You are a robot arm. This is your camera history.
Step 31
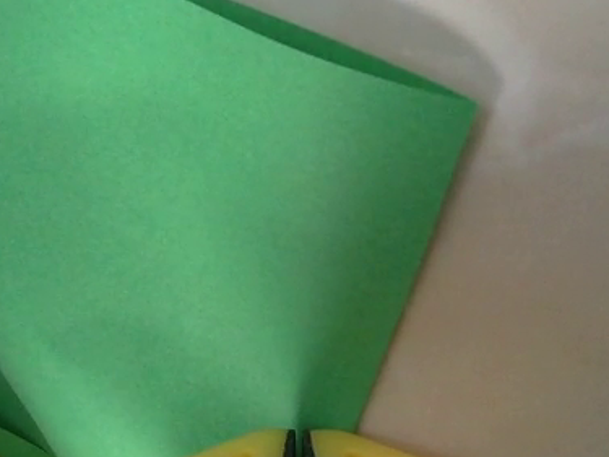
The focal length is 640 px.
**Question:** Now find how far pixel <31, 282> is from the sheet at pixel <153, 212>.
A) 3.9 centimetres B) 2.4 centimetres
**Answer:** A) 3.9 centimetres

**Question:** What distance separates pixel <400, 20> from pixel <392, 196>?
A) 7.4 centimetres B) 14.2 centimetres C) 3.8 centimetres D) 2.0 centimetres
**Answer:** D) 2.0 centimetres

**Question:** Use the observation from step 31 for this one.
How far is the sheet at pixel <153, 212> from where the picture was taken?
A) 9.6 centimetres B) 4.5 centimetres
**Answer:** A) 9.6 centimetres

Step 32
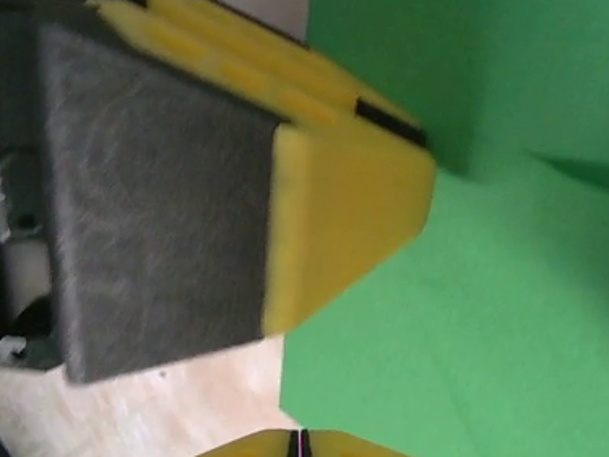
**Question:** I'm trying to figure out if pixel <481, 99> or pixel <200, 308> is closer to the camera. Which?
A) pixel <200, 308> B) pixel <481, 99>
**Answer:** A) pixel <200, 308>

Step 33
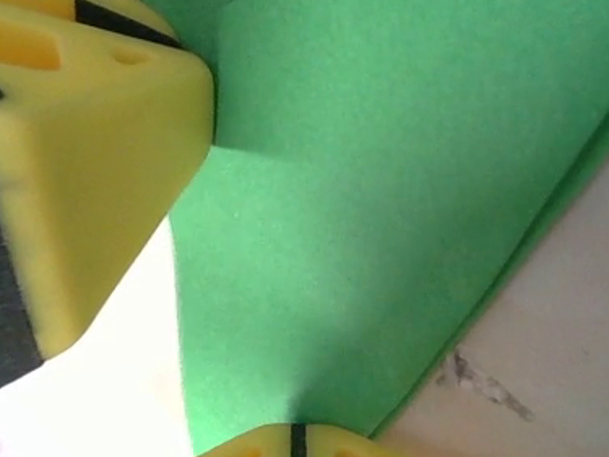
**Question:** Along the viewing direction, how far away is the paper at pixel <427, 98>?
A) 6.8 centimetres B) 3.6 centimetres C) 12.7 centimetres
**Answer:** A) 6.8 centimetres

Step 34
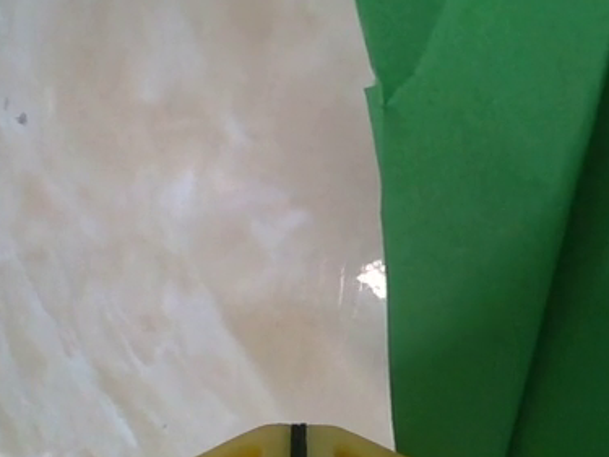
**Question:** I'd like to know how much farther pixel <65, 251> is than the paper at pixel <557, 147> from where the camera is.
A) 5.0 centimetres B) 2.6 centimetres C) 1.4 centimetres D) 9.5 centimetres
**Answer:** D) 9.5 centimetres

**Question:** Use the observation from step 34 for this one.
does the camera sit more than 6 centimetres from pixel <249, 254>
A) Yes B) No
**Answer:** A) Yes

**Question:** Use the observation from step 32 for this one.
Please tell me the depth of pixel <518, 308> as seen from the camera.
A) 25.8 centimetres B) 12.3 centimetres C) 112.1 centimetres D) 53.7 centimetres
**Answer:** B) 12.3 centimetres

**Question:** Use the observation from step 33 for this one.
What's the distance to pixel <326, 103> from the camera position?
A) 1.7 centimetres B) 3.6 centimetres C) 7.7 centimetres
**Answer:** C) 7.7 centimetres

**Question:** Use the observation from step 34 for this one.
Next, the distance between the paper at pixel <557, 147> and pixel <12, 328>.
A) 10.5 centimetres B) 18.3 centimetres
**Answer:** B) 18.3 centimetres

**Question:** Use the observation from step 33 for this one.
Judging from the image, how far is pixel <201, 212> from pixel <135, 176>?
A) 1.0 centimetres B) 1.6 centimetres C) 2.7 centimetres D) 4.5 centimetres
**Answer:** C) 2.7 centimetres

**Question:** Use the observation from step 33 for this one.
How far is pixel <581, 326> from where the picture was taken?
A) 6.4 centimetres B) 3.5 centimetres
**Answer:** A) 6.4 centimetres

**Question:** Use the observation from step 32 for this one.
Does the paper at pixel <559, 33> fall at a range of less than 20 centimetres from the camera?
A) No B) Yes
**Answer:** B) Yes

